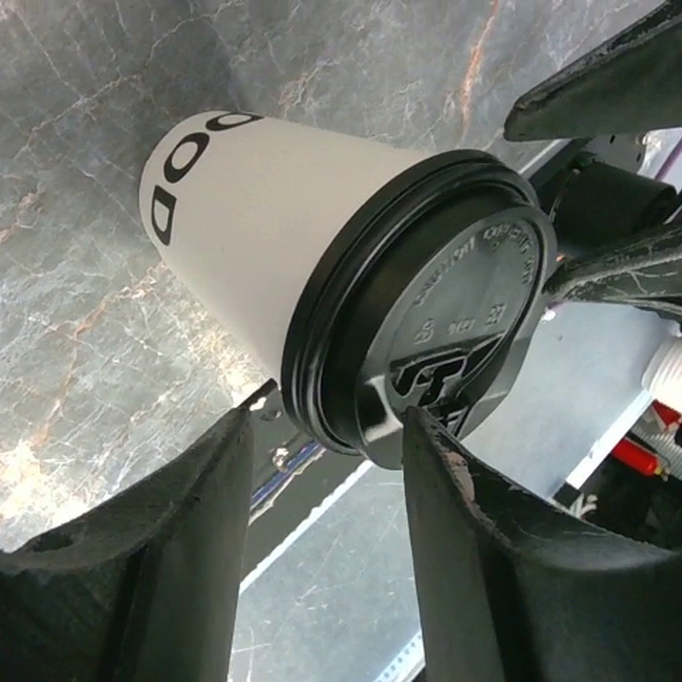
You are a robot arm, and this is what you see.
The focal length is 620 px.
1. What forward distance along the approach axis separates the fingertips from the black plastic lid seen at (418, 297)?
1.4 centimeters
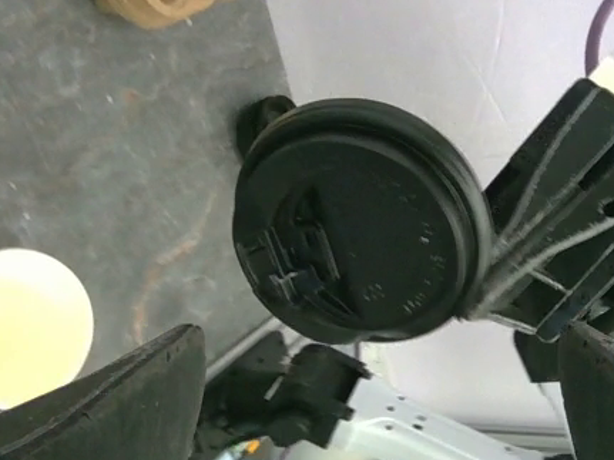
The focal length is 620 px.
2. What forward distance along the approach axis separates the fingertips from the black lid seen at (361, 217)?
5.3 centimeters
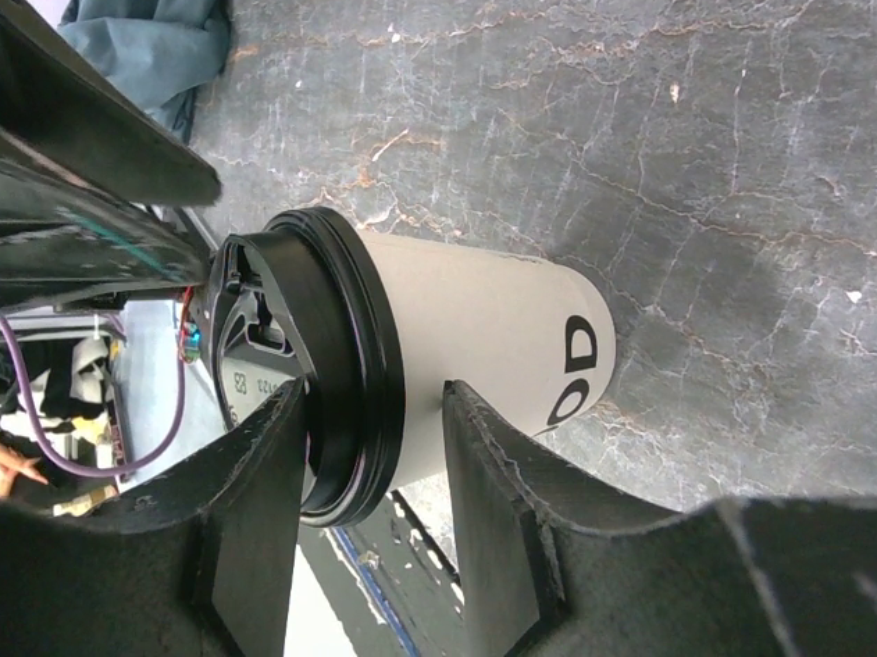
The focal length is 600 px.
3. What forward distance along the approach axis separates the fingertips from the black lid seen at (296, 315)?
0.9 centimeters
